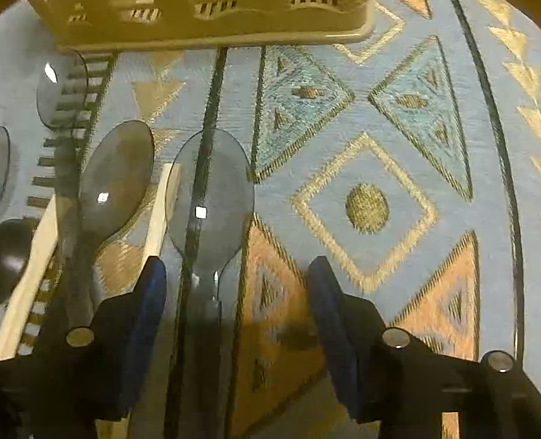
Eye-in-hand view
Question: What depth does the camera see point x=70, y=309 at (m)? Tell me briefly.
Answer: The z-distance from the camera to point x=70, y=309 is 0.131 m.

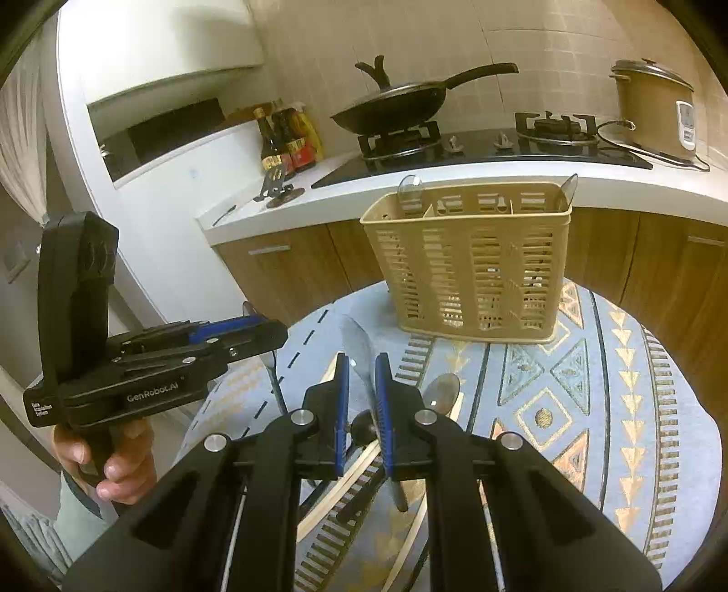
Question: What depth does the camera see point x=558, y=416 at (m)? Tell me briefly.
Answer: The z-distance from the camera to point x=558, y=416 is 0.181 m.

